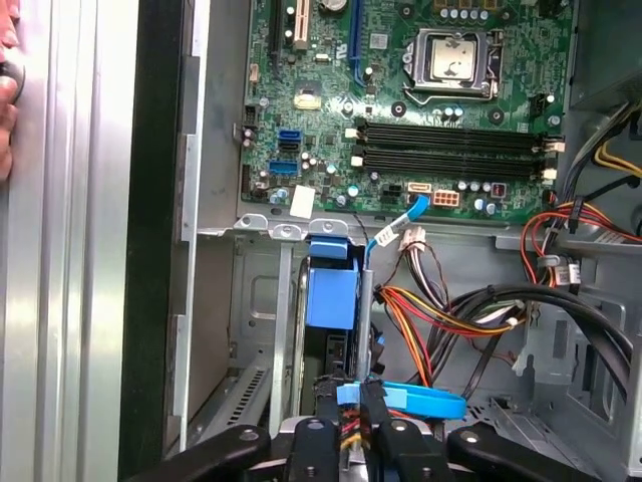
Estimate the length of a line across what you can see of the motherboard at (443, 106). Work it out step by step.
True size ~ 24.7 cm
Edge pixels: (246, 95), (563, 113)
Size in the image = sqrt((563 - 246)**2 + (113 - 95)**2) = 318 px
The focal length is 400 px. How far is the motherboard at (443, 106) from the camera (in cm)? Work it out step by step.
Distance from the camera = focal length * true size / size in the image = 400 * 24.7 / 318 = 31.1 cm
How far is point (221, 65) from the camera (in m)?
0.26
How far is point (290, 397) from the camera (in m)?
0.19
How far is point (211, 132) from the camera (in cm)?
25.6
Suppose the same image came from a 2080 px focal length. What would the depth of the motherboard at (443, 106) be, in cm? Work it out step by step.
Distance from the camera = focal length * true size / size in the image = 2080 * 24.7 / 318 = 161.6 cm
